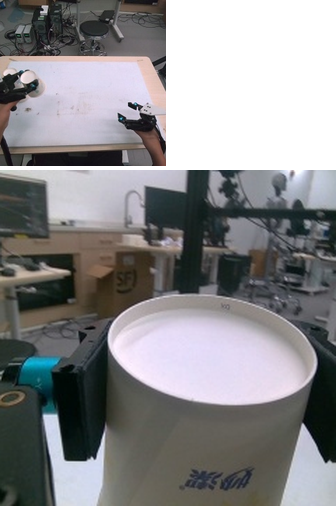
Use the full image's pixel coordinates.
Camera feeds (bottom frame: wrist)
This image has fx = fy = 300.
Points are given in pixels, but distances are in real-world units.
> Kindly provide the distance between point (244, 291) and point (58, 261).
2.64 m
> Is point (32, 303) nearer than 1.5 m to the camera or not?
no
> Depth difference? point (244, 291) vs. point (154, 240).
1.51 m
> For this image, determine the depth of point (147, 244).
2.59 m
> Please give distance of point (100, 303) from point (154, 240).
0.78 m
